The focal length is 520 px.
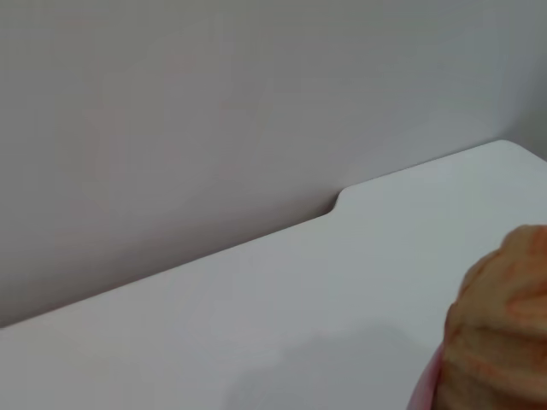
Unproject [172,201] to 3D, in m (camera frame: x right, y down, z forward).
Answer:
(-0.069, -0.004, 0.373)

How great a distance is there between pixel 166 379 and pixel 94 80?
0.173m

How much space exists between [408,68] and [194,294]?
27.9 centimetres

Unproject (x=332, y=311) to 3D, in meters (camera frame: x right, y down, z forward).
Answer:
(0.048, 0.077, 0.386)

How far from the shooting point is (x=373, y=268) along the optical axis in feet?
1.441

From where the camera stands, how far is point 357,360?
35.5 centimetres

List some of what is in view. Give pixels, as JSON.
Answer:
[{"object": "bowl", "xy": [424, 395]}, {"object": "bread", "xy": [501, 334]}]

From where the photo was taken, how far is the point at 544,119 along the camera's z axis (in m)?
0.836

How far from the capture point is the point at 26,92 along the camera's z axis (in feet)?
0.837

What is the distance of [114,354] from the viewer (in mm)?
311

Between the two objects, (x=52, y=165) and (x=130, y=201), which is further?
(x=130, y=201)

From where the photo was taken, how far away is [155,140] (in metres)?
0.328

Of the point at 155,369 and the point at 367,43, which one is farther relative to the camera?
the point at 367,43

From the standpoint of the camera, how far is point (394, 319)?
39.5 cm

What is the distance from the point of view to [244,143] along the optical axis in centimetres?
38.7

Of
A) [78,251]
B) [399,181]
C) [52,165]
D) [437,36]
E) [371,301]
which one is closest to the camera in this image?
[52,165]

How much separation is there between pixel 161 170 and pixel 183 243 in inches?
3.30

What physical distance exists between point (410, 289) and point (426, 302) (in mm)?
16
